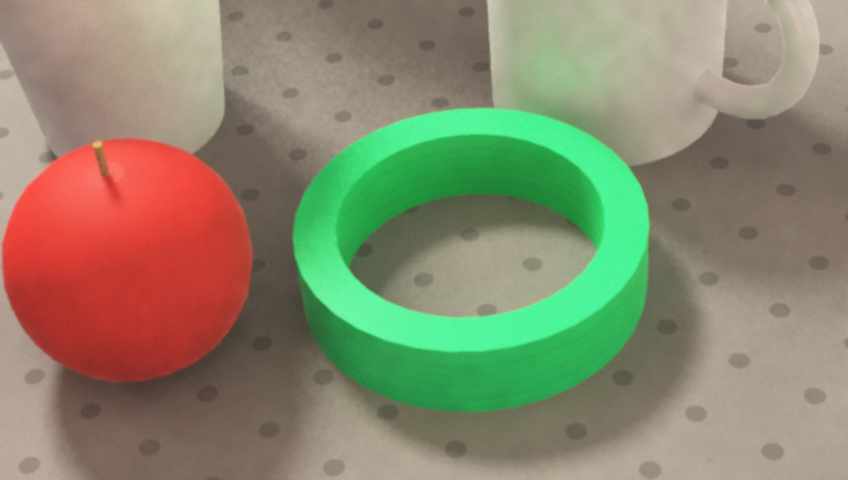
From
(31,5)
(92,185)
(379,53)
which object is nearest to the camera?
(92,185)

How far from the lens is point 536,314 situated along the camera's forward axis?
0.431 meters

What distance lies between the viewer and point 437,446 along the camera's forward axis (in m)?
0.432

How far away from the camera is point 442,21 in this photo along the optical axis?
570 millimetres

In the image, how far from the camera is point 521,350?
16.75 inches

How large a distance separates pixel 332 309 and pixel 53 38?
121mm

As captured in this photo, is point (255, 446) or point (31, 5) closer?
point (255, 446)

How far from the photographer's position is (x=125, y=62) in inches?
19.14

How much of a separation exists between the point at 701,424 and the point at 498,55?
140 millimetres

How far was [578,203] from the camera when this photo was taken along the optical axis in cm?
48.3

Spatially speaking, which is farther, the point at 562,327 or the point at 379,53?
the point at 379,53

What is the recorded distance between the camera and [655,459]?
0.424 m

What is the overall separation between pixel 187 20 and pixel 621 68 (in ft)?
0.429

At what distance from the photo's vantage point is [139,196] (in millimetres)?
421

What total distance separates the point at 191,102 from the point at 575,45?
123 millimetres

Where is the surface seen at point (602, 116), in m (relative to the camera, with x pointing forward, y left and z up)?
(0.494, -0.054, 0.037)

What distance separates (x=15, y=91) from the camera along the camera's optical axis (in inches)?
21.99

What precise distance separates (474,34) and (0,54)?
0.548 feet

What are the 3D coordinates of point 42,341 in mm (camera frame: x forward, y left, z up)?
(430, 101, -27)

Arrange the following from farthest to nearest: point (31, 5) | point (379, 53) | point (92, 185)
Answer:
point (379, 53)
point (31, 5)
point (92, 185)

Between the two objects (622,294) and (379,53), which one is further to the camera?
(379,53)

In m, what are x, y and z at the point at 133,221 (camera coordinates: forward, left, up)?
(0.417, 0.074, 0.005)

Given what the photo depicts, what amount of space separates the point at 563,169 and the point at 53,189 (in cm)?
14.8
